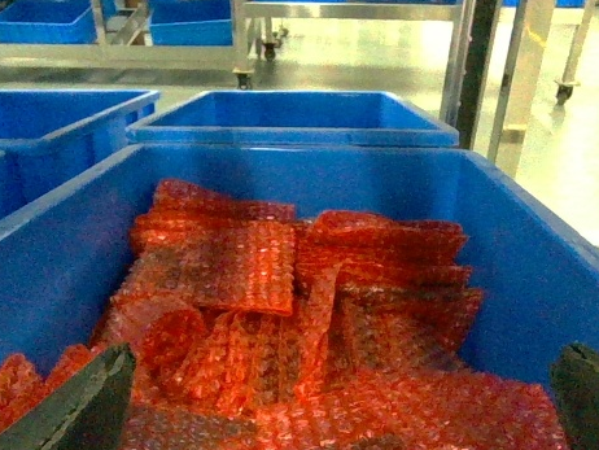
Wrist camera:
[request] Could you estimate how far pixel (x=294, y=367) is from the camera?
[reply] 31.8 centimetres
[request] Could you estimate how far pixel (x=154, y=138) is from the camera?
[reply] 54.3 centimetres
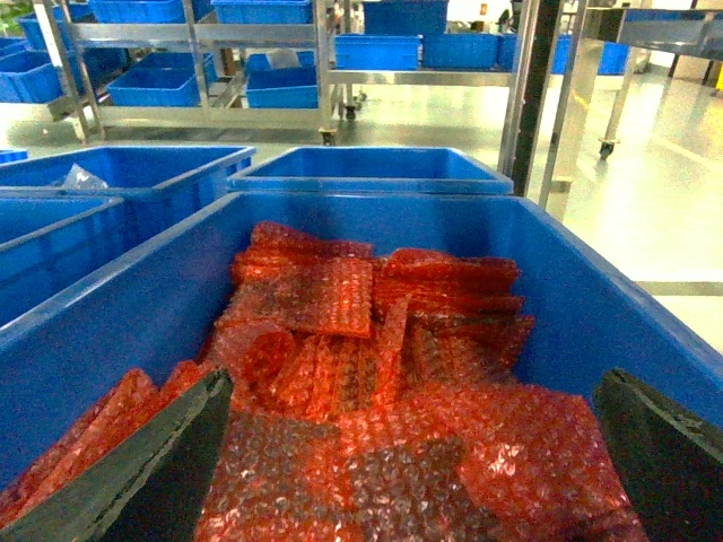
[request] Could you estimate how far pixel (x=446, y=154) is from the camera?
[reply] 95.5 centimetres
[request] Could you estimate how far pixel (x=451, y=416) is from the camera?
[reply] 26.5 centimetres
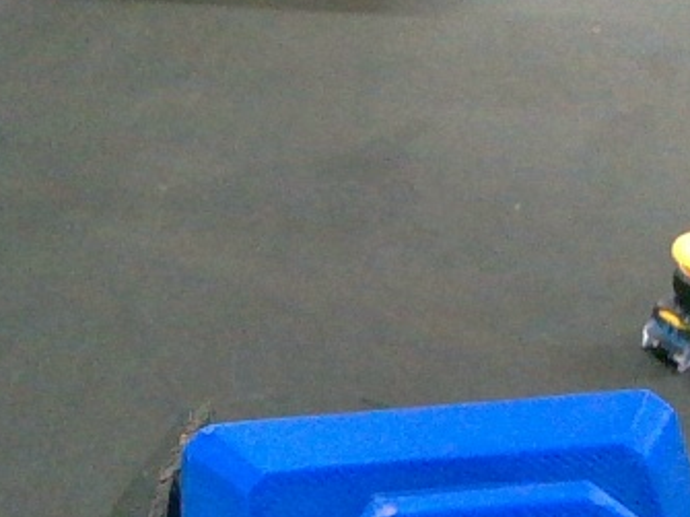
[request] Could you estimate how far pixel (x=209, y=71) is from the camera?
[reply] 87.6 centimetres
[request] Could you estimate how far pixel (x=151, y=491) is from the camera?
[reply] 7.8 centimetres
